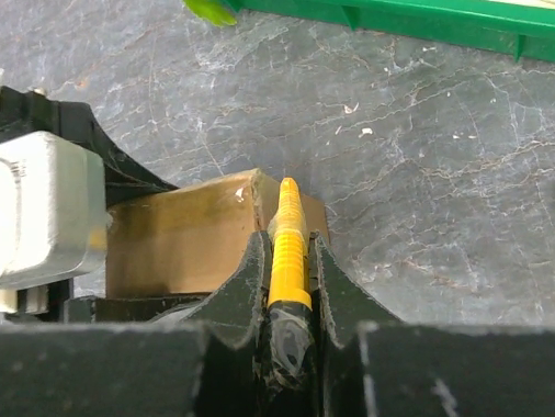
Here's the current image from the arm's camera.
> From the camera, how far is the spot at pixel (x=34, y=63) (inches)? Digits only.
21.8
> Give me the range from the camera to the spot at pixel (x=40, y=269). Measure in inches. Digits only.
4.8
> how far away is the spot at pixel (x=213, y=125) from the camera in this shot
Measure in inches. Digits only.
15.4
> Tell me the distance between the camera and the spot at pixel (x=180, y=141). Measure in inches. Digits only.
16.0
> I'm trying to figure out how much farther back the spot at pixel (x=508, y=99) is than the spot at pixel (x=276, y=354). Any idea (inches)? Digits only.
7.7
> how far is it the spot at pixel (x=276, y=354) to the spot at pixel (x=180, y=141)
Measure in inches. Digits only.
13.7
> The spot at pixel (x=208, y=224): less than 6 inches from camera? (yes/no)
no
